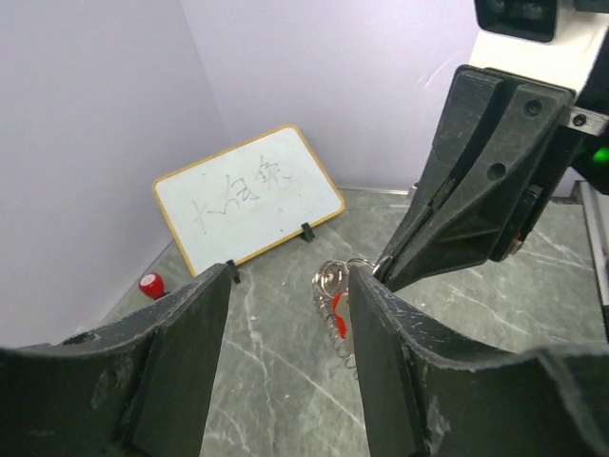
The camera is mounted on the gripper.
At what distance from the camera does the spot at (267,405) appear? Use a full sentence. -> In this image, the depth of the spot at (267,405) is roughly 18 in.
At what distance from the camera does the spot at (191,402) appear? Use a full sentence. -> In this image, the depth of the spot at (191,402) is roughly 4 in.
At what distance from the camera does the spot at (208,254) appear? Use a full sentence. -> In this image, the depth of the spot at (208,254) is roughly 25 in.
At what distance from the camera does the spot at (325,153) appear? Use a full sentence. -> In this image, the depth of the spot at (325,153) is roughly 32 in.
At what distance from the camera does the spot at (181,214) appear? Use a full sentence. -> In this image, the depth of the spot at (181,214) is roughly 26 in.
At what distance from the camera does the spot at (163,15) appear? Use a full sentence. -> In this image, the depth of the spot at (163,15) is roughly 27 in.
